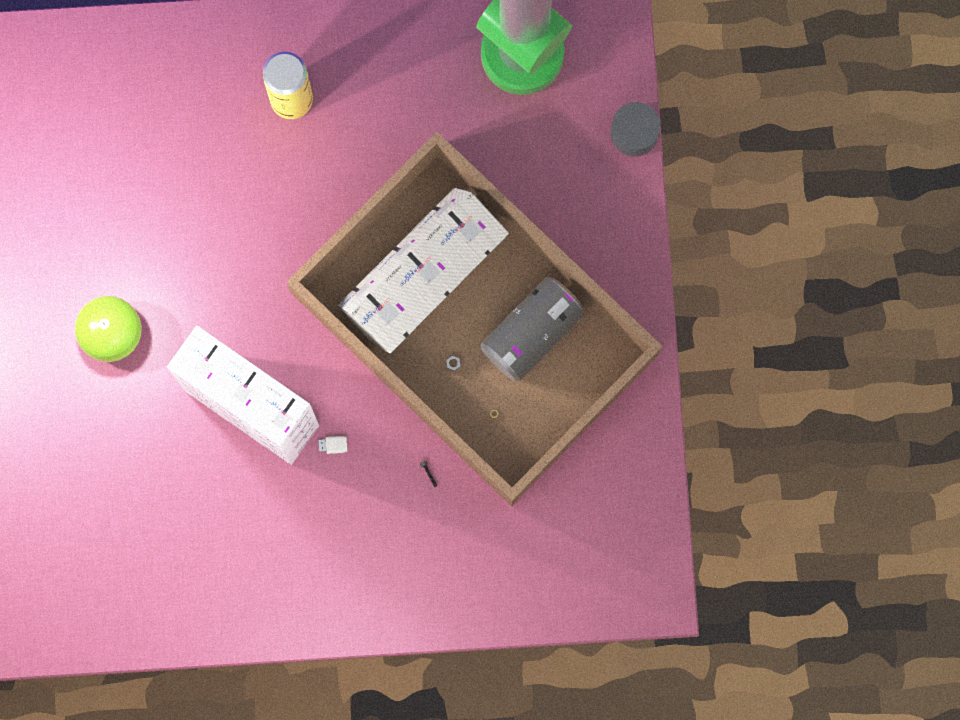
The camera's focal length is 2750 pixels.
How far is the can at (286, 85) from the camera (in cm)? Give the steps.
True size ≈ 5.2 cm
Opposite edges: (267, 91), (308, 79)
Apparent size = √((308 − 267)² + (91 − 79)²) = 43 px
Depth = focal length × true size ÷ apparent size = 2750 × 5.2 ÷ 43 = 332.6 cm
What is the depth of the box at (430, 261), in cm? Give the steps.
True size ≈ 21.0 cm
Opposite edges: (362, 330), (484, 208)
Apparent size = √((484 − 362)² + (330 − 208)²) = 173 px
Depth = focal length × true size ÷ apparent size = 2750 × 21.0 ÷ 173 = 333.8 cm
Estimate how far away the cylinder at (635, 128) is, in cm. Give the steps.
True size ≈ 6.7 cm
Opposite edges: (630, 155), (640, 102)
Apparent size = √((640 − 630)² + (155 − 102)²) = 54 px
Depth = focal length × true size ÷ apparent size = 2750 × 6.7 ÷ 54 = 341.2 cm
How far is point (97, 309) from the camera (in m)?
3.315
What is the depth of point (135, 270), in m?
3.394
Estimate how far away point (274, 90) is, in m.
3.293
